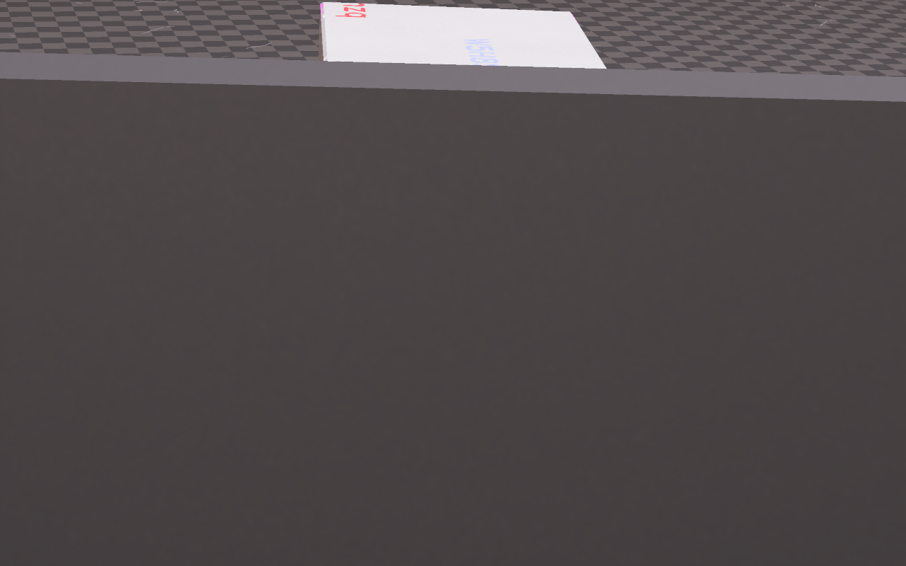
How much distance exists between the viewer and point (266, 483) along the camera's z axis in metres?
0.206

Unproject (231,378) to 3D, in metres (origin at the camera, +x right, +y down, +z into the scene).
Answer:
(-0.025, 0.011, 0.201)

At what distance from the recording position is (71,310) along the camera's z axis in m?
0.195

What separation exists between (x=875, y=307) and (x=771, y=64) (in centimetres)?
52.3

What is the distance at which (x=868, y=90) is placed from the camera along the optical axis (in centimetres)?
20.2

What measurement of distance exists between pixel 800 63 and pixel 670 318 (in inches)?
21.11

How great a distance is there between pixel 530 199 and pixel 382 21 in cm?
25.2

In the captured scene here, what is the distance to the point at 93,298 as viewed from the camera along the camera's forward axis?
19.5 centimetres

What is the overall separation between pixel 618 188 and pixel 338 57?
21.7 centimetres

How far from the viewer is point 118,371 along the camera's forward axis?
0.199 m

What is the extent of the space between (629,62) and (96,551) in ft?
1.717

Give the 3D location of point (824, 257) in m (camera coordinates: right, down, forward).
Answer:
(0.042, -0.003, 0.204)

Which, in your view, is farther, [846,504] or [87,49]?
[87,49]

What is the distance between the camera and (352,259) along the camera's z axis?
197 millimetres

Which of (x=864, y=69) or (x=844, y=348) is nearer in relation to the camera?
(x=844, y=348)

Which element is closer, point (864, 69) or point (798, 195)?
point (798, 195)

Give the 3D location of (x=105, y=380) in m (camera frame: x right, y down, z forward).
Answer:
(-0.039, 0.011, 0.199)

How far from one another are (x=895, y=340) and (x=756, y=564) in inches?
1.28

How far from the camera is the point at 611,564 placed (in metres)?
0.215

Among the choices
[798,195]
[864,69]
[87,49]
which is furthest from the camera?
[864,69]

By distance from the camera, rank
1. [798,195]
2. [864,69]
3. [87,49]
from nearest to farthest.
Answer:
[798,195] < [87,49] < [864,69]

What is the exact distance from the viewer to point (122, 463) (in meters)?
0.203

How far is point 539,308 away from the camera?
20.2 centimetres
